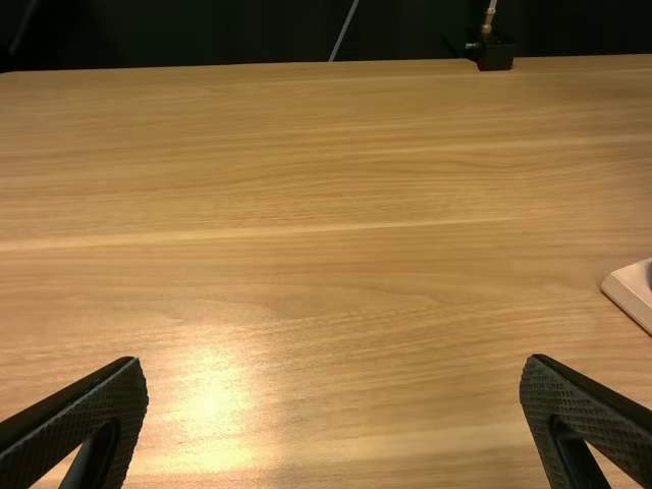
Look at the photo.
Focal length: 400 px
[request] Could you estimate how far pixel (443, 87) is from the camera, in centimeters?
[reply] 50.4
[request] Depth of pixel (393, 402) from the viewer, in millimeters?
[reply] 211
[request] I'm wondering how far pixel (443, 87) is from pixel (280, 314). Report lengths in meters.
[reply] 0.391
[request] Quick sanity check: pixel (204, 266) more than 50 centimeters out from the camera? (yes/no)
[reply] No.
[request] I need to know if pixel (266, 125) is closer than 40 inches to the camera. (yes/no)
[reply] Yes.
